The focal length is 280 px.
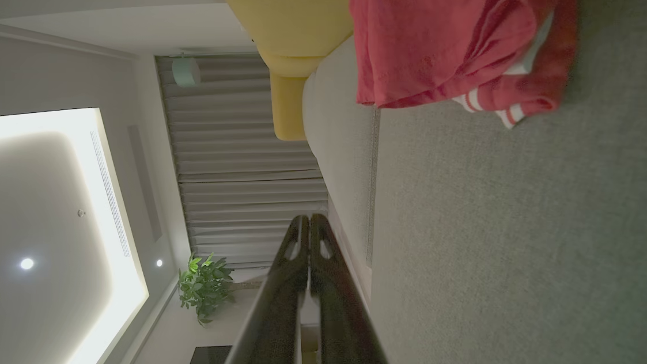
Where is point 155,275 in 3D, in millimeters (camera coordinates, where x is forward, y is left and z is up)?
(3499, 2190, -1213)

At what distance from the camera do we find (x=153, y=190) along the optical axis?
11.663 feet

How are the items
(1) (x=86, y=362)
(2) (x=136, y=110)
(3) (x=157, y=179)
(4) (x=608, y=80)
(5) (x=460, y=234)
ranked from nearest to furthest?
(4) (x=608, y=80) < (5) (x=460, y=234) < (1) (x=86, y=362) < (2) (x=136, y=110) < (3) (x=157, y=179)

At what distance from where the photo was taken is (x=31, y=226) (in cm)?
193.6

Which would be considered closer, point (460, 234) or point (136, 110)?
point (460, 234)

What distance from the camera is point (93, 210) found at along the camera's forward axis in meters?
2.611

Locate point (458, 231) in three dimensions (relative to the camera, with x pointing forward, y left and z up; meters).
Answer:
(0.190, -0.089, -0.033)

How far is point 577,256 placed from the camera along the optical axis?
0.380ft

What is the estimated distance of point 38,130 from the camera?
2066 mm

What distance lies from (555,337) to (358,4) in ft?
0.775

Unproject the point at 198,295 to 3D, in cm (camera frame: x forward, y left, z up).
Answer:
(311.6, 144.4, -130.7)

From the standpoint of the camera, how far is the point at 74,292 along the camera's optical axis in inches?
89.28

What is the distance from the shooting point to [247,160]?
3687mm

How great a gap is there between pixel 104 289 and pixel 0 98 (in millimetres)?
1900

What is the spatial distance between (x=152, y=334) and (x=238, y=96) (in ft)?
9.576

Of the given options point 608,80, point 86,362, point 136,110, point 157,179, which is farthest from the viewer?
point 157,179

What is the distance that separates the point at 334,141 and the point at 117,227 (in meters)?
3.114

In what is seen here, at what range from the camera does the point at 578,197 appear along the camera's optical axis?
0.380 ft

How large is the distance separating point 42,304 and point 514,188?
3.038 m

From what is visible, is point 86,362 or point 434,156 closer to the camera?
point 434,156

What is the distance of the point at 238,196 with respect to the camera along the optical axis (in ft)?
12.522

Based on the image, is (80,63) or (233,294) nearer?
(80,63)

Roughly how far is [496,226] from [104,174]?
344.6 centimetres
